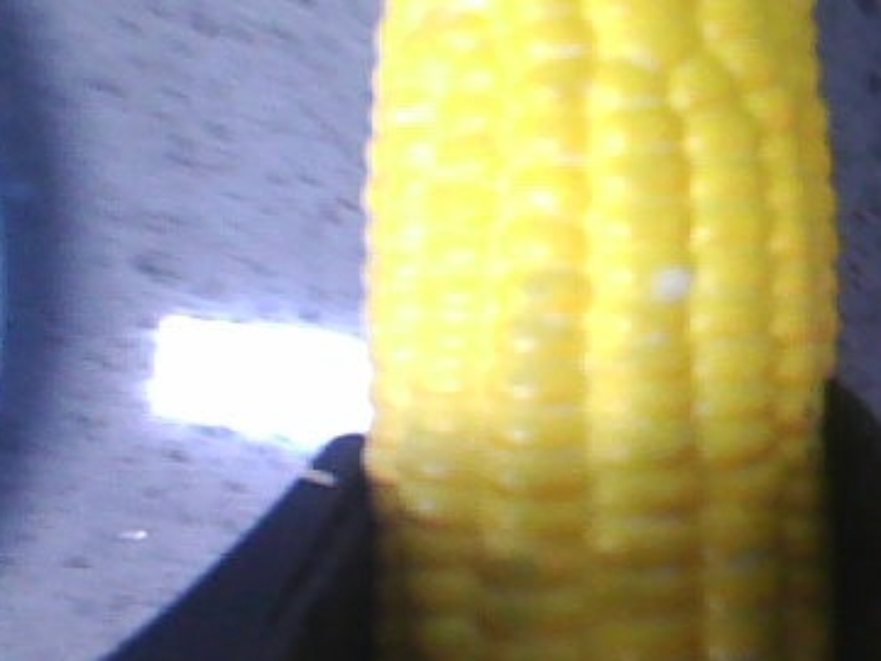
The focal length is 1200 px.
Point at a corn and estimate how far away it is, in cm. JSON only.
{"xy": [600, 197], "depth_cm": 9.5}
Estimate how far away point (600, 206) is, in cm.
9.5
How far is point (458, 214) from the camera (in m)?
0.098
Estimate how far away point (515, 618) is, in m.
0.092
